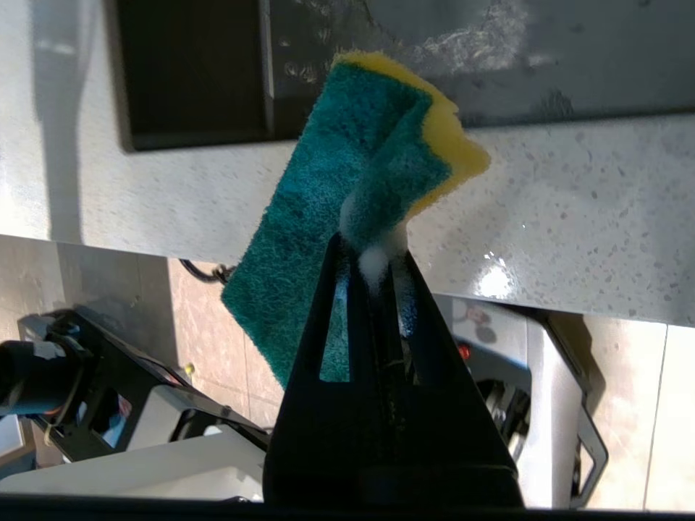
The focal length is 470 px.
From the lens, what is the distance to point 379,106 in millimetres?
110

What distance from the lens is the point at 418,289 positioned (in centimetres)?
10.7

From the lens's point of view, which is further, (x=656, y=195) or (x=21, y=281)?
(x=21, y=281)

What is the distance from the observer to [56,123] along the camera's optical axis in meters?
0.502

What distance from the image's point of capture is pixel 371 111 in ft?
0.364

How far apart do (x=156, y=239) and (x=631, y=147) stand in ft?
1.265

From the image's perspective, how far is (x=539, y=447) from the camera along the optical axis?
88.3cm

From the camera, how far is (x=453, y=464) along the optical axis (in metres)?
0.070

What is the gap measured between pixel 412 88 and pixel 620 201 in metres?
0.179

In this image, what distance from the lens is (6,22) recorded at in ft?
1.716

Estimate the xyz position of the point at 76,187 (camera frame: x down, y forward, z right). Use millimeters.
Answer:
(-82, 503, -301)

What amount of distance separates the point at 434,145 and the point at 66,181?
1.752ft

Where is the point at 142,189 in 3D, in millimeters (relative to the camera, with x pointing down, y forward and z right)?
(-68, 441, -197)

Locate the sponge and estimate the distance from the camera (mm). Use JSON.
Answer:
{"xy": [355, 187], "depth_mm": 116}

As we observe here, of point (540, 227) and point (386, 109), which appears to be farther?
point (540, 227)

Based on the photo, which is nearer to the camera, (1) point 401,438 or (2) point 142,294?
(1) point 401,438

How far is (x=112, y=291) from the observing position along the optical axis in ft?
6.663

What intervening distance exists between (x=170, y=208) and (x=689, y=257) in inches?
15.03
